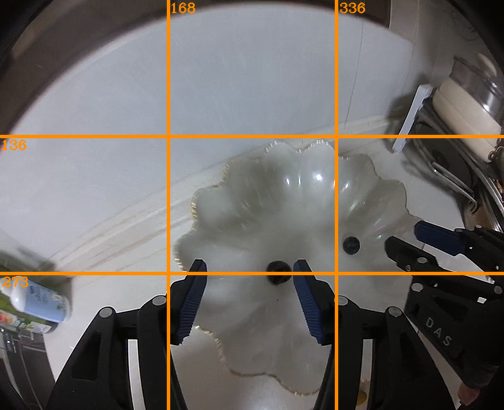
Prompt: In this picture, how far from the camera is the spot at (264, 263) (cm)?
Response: roughly 23.1 cm

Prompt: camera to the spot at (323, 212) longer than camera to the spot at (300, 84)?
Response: yes

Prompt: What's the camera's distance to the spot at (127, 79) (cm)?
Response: roughly 11.2 cm

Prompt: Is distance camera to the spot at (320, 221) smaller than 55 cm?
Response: yes

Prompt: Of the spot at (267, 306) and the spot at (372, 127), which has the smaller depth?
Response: the spot at (267, 306)

